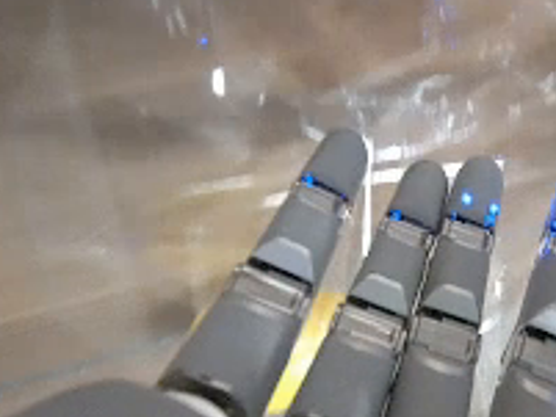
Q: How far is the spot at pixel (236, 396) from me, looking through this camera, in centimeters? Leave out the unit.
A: 9.6
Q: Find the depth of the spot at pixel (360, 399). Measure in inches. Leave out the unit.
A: 4.1
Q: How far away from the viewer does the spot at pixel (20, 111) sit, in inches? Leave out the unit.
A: 6.6
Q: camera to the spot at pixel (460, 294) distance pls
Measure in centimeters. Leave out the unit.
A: 11.8
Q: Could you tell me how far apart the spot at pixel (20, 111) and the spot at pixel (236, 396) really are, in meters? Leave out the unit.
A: 0.098
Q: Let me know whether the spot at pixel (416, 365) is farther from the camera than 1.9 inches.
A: Yes.
